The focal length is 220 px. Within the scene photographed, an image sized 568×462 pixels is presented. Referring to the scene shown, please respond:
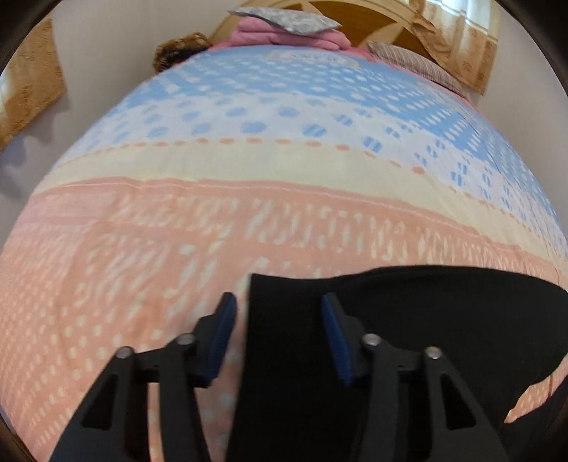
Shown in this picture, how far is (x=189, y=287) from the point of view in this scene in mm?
138

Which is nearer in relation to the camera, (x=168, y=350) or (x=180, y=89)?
(x=168, y=350)

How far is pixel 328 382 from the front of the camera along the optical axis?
104 millimetres

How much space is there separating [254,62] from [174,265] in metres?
0.64

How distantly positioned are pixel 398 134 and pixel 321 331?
291mm

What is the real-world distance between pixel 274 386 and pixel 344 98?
0.41 m

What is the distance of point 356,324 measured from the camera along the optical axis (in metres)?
0.09

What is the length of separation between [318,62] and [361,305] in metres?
0.70

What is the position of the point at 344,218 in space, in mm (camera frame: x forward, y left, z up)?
(171, -55, 20)

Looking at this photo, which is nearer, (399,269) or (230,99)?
(399,269)

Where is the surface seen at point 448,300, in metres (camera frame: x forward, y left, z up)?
(0.129, -0.136, -0.046)

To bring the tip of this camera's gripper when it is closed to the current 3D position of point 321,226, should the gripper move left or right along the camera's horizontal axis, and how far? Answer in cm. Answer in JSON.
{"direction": "right", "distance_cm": 3.5}

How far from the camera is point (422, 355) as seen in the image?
0.06 m

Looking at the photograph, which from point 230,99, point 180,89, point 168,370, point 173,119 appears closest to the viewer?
point 168,370

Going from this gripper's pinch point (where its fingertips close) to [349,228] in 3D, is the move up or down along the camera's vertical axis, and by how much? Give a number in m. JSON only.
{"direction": "up", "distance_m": 0.046}

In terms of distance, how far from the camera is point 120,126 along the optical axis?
0.874 ft

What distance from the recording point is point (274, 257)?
0.502 ft

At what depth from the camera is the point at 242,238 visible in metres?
0.16

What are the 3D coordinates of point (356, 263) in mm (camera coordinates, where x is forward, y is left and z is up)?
(152, -58, -15)

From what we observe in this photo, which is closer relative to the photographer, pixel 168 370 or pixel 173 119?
pixel 168 370

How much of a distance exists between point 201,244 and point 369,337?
0.13 meters

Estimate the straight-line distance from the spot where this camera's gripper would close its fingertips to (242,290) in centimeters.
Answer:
2.5

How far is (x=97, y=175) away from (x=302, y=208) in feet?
0.86

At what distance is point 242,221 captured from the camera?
0.552 feet

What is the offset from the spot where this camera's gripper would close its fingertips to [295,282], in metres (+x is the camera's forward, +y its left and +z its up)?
(0.003, -0.011, 0.010)

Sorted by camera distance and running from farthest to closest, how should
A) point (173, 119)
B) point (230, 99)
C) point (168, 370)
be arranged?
point (230, 99)
point (173, 119)
point (168, 370)

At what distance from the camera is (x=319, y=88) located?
0.33m
